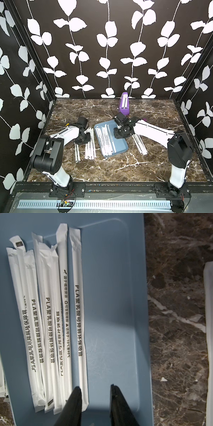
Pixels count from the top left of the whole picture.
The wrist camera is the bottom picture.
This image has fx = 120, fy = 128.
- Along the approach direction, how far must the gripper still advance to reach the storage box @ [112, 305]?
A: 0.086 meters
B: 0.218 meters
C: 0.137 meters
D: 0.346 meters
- A: 0.086 meters
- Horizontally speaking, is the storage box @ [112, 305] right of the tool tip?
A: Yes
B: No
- A: Yes
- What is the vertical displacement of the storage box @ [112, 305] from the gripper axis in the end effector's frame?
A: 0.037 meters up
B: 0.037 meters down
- A: 0.037 meters up
